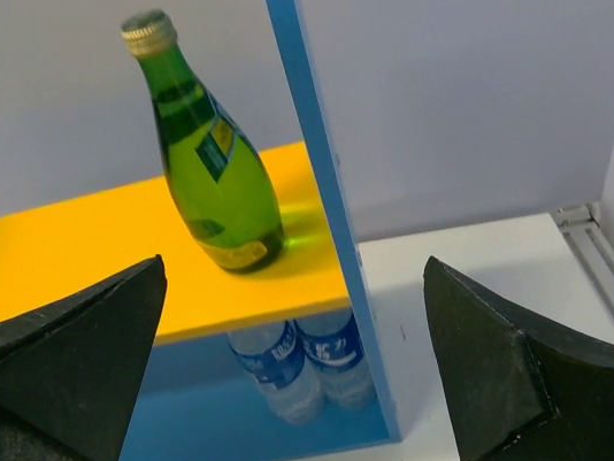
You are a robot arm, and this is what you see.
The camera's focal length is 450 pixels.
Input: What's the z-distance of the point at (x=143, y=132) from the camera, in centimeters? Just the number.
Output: 58.9
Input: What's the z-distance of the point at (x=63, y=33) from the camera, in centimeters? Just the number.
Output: 49.6
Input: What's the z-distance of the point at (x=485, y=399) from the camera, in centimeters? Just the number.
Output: 9.7
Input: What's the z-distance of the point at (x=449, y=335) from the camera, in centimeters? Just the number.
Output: 12.3
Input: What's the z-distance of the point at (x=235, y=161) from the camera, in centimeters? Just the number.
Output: 29.0
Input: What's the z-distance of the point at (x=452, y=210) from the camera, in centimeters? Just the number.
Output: 69.1
